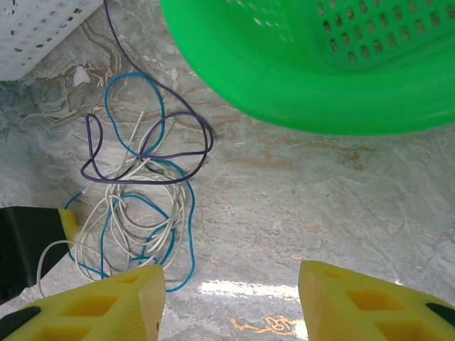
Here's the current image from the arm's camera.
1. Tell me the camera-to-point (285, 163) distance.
approximately 0.175 metres
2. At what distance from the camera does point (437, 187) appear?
approximately 0.142 metres
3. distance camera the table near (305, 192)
approximately 0.170 metres
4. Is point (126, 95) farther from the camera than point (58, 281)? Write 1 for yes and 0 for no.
0
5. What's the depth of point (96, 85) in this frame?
approximately 0.243 metres
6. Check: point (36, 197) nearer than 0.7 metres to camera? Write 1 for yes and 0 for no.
1
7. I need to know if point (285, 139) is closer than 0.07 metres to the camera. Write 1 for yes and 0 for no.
0
